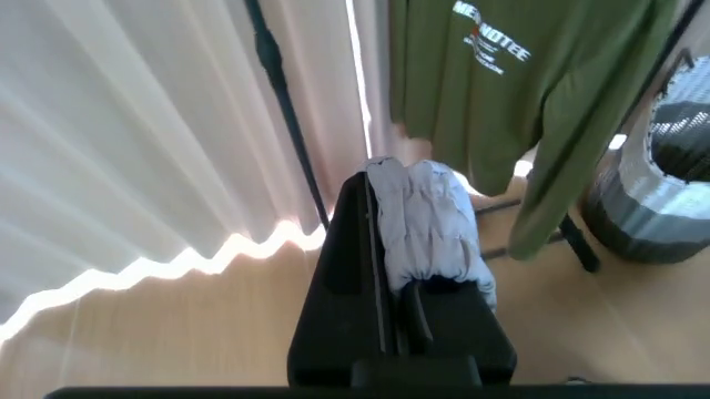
<question>From where this photo was taken, how far away is the spot at pixel <381, 16>? Reply in plain English.</question>
<answer>The distance from the camera to the spot at pixel <381, 16> is 672 millimeters.</answer>
<question>Estimate, in the real 3D scene, the distance from the spot at pixel <217, 261> to the spot at pixel <66, 99>. Reply in plain English.</question>
<answer>From the spot at pixel <217, 261> to the spot at pixel <66, 99> it is 746 millimeters.</answer>
<question>Camera-to-spot at pixel <217, 261> range? Reply in plain English.</question>
<answer>The camera is separated from the spot at pixel <217, 261> by 1320 millimeters.</answer>
<question>Say the depth of the spot at pixel <36, 234>. Reply in plain English.</question>
<answer>The range from the camera to the spot at pixel <36, 234> is 1011 millimeters.</answer>
<question>What's the camera's distance to the spot at pixel <66, 99>? Reply in plain English.</question>
<answer>The depth of the spot at pixel <66, 99> is 711 millimeters.</answer>
<question>Where along the depth axis is the spot at pixel <123, 305>, counting from the camera? Reply in plain English.</question>
<answer>The distance between the lens and the spot at pixel <123, 305> is 1271 millimeters.</answer>
<question>Guess how far the spot at pixel <281, 320> is from the lens. Reply in plain English.</question>
<answer>The z-distance from the camera to the spot at pixel <281, 320> is 1175 millimeters.</answer>
